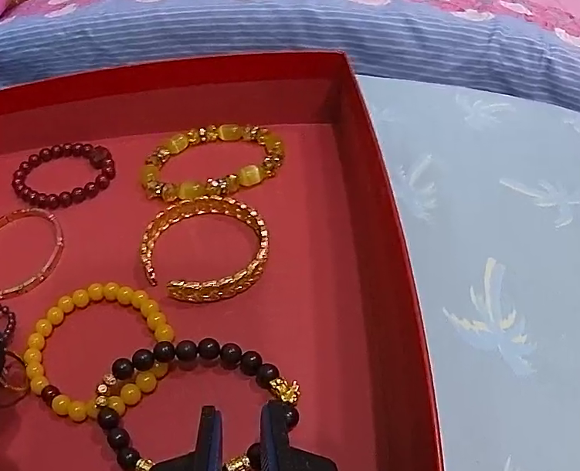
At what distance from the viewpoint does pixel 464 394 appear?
159 millimetres

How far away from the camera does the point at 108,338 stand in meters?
0.178

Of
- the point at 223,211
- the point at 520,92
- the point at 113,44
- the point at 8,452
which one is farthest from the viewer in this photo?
the point at 113,44

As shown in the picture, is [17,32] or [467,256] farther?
[17,32]

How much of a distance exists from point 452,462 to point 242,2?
370 mm

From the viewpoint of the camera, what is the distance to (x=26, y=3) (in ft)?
1.548

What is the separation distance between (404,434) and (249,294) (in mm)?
88

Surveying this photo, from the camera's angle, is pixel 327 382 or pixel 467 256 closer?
pixel 327 382

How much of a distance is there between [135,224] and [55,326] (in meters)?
0.066

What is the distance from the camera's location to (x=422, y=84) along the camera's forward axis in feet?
1.077

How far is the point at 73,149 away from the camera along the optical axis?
0.272 meters

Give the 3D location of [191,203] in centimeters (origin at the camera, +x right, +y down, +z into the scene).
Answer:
(-4.8, -1.6, 23.1)

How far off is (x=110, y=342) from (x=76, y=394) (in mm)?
26

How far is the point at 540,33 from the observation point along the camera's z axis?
349 millimetres

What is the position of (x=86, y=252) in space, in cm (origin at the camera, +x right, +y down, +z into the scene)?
(-9.6, 0.6, 21.4)

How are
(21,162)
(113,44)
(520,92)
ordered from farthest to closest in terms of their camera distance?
1. (113,44)
2. (520,92)
3. (21,162)

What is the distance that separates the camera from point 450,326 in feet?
0.592

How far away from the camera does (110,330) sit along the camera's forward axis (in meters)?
0.181

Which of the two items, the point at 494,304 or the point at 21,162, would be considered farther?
the point at 21,162

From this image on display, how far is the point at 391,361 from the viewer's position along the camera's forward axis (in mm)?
150

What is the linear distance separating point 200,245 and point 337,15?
24.6 cm

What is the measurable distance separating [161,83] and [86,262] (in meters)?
0.116

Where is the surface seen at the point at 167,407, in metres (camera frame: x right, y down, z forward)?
(-0.042, 0.060, 0.156)
